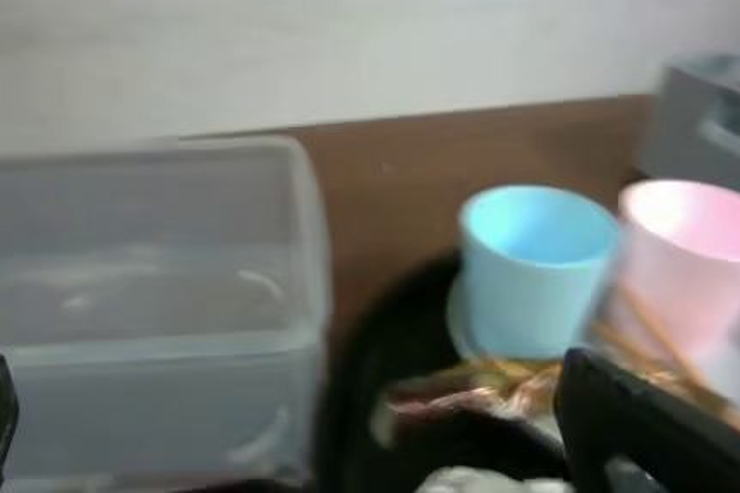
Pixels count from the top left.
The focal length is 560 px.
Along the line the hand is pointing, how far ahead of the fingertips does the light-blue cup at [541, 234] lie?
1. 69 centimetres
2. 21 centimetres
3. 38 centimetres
2. 21 centimetres

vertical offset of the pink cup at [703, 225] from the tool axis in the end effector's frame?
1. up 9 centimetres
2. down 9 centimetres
2. down 9 centimetres

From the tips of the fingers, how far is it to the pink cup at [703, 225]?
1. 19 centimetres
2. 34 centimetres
2. 34 centimetres

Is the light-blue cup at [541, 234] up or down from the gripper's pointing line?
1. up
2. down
2. down

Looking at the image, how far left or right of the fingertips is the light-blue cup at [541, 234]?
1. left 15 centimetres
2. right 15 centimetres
2. right 15 centimetres

